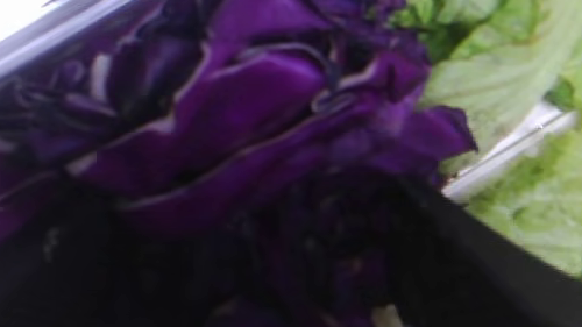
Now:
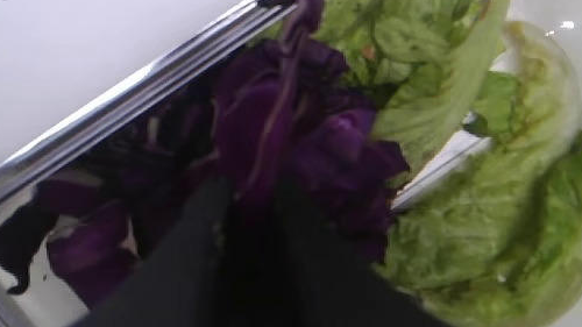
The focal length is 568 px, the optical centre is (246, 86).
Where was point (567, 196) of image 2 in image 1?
out of view
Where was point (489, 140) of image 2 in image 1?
[574, 114]
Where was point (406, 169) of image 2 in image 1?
[472, 147]
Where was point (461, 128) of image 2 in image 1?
[542, 96]
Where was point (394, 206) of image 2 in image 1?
[443, 198]
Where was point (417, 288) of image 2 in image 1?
hidden
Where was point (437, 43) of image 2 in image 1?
out of view
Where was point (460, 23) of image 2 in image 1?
out of view
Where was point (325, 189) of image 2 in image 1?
[354, 171]
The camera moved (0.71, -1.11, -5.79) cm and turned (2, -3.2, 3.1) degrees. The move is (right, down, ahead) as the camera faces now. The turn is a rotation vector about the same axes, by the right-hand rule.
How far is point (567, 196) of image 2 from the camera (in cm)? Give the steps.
Same point in image 1: out of view, so can't triangulate
Depth ≈ 18.2 cm
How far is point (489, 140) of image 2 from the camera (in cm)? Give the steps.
Same point in image 1: (574, 114)
Lens distortion: small
Without the rotation = (574, 114) rotated by (-2, 3.2, -3.1) degrees = (620, 116)
Parallax in x = 620 - 489 = 131 px
Pixels from centre = 620 - 246 = 374 px
Depth = (focal length × move right - pixels from centre × move ahead) / parallax = (568 × 0.71 - 374 × (-5.79)) / 131 = (403.28 - (-2165.46)) / 131 = 2568.74 / 131 = 19.6 cm
